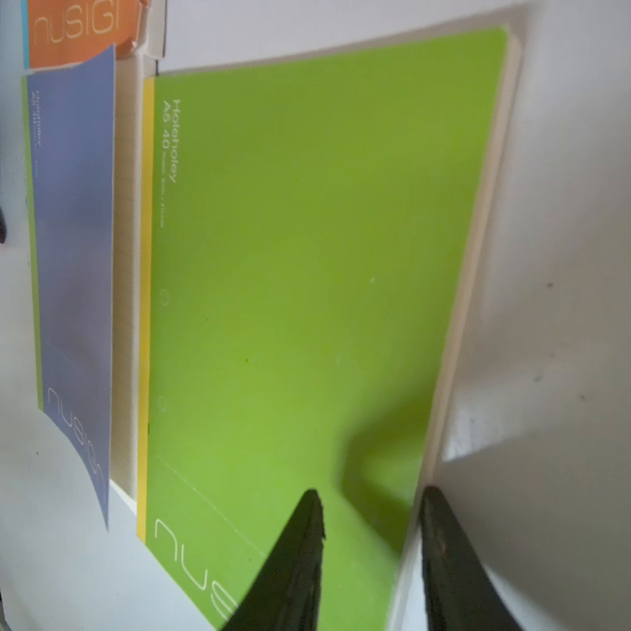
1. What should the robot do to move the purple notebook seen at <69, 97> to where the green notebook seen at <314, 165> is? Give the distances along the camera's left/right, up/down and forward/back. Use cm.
Right 13.3 cm, down 6.2 cm, back 7.7 cm.
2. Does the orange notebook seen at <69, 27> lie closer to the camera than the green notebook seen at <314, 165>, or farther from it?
Farther.
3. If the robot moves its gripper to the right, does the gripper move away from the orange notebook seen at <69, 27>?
Yes.
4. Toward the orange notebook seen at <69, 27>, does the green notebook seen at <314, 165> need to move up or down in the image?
Up.
